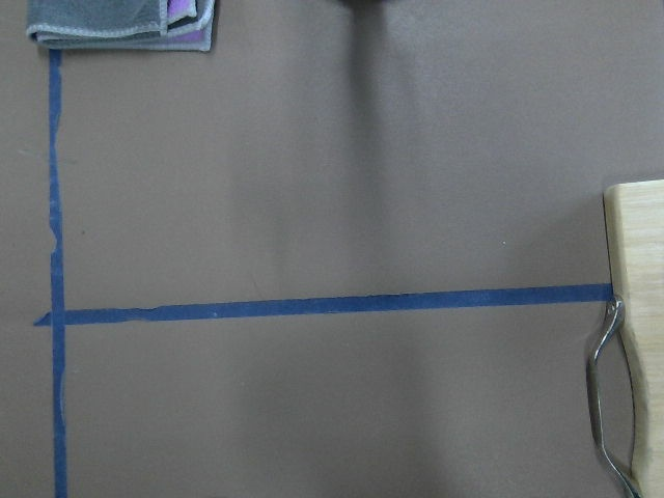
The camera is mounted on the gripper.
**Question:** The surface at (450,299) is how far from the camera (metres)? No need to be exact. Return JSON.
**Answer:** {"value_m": 0.29}

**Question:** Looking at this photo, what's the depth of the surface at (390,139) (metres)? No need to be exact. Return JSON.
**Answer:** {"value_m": 0.30}

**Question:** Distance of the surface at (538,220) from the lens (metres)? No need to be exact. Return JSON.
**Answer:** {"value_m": 0.29}

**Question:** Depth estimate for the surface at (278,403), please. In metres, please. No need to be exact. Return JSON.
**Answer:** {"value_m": 0.30}

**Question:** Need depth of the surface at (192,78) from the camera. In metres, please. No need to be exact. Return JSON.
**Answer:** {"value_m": 0.32}

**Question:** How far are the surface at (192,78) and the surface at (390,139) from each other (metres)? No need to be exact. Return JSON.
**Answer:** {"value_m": 0.14}

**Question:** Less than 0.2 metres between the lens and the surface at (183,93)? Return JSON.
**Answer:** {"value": false}

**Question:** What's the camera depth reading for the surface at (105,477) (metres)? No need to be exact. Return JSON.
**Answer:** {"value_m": 0.32}

